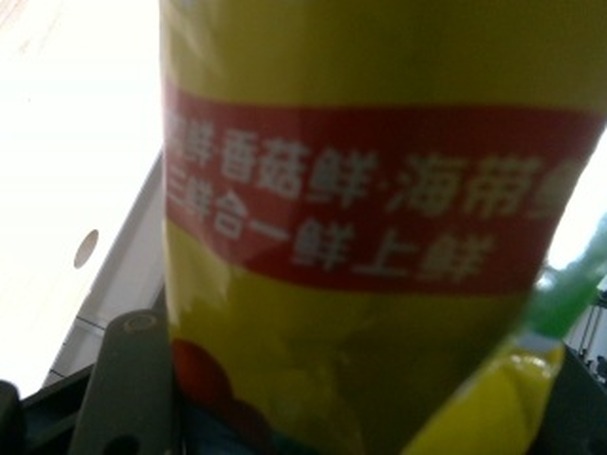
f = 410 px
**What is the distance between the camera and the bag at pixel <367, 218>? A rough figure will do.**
About 0.05 metres

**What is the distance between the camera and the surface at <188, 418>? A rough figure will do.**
About 0.07 metres

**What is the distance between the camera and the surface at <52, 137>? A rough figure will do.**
About 0.30 metres

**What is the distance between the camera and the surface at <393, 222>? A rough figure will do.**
About 0.05 metres

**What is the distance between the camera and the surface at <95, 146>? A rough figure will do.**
About 0.37 metres

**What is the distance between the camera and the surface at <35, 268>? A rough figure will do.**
About 0.36 metres

